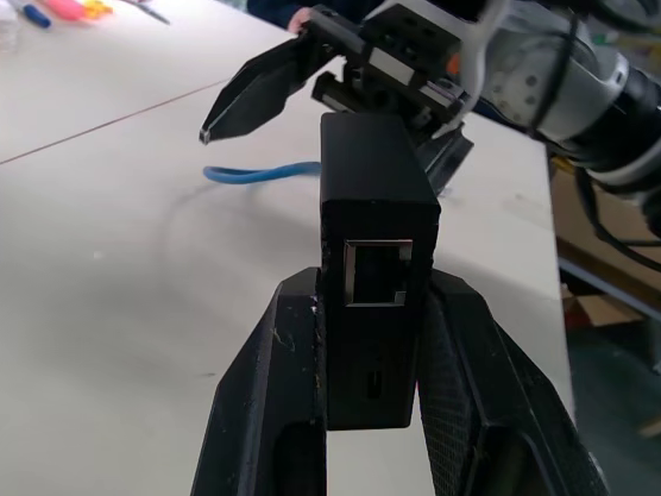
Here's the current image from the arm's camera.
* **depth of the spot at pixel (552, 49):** 235 millimeters
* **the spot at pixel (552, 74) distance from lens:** 239 millimeters
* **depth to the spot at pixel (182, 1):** 645 millimeters
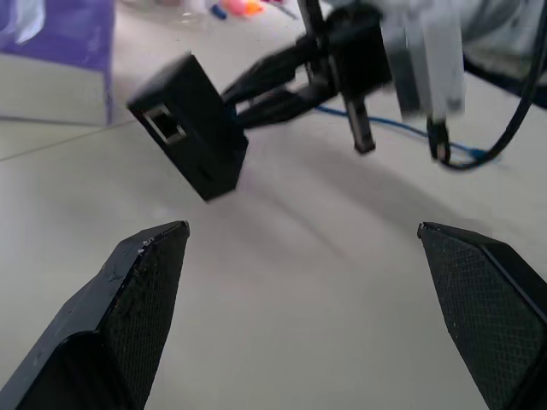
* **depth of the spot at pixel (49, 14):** 221 millimeters
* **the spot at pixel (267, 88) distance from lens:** 200 millimeters
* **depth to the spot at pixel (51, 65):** 200 millimeters
